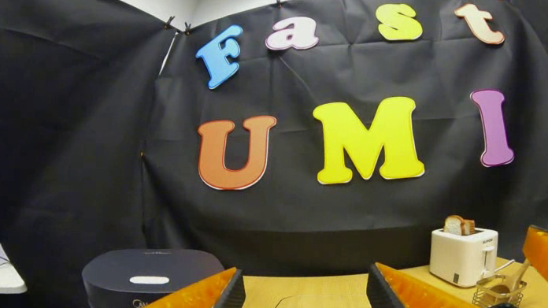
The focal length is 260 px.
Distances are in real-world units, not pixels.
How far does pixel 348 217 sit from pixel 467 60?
768 mm

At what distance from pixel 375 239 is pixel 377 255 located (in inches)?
2.61

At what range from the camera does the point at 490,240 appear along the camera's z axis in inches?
14.70

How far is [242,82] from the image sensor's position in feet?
3.252

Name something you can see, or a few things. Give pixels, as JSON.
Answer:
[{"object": "rice cooker", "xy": [153, 276]}, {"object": "wooden spoon", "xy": [516, 277]}]

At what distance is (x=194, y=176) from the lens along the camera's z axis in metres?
0.918

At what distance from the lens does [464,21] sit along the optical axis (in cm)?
64.8

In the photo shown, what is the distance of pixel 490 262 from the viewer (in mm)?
359

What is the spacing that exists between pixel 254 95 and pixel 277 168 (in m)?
0.346

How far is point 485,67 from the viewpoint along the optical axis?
0.600 meters

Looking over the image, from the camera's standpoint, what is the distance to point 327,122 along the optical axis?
81.5cm

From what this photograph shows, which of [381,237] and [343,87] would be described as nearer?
[381,237]

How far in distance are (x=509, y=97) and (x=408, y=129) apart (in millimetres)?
427

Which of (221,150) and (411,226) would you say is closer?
(411,226)

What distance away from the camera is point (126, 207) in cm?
87.4

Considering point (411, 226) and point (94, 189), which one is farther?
point (94, 189)

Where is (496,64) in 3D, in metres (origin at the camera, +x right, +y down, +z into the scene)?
(0.783, -0.393, 0.575)

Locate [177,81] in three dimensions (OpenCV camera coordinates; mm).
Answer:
(-472, -394, 1096)
